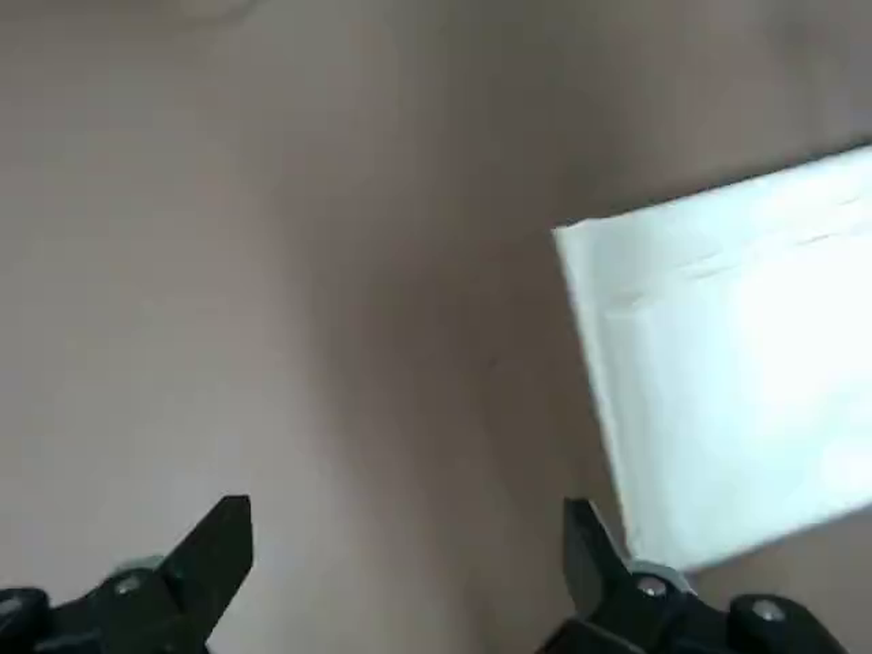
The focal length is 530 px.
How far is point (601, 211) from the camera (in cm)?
37.4
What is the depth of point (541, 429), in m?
0.370
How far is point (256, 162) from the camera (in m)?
0.342
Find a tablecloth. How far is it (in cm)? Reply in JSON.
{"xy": [736, 383], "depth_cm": 38.4}
